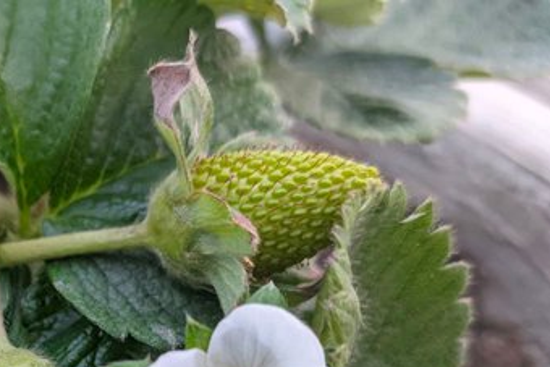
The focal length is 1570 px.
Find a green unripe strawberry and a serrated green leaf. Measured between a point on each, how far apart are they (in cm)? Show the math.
Green unripe strawberry: at (285, 198), depth ≈ 18.4 cm
Serrated green leaf: at (400, 316), depth ≈ 20.3 cm
Offset in the image plane ≈ 2.2 cm
Depth offset = 20.3 - 18.4 = 1.9 cm
Distance = sqrt(offset in the image plane^2 + depth offset^2) = sqrt(2.2^2 + 1.9^2) = 2.9 cm
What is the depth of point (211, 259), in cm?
18.4
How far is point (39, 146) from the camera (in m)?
0.21
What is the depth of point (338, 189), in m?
0.18
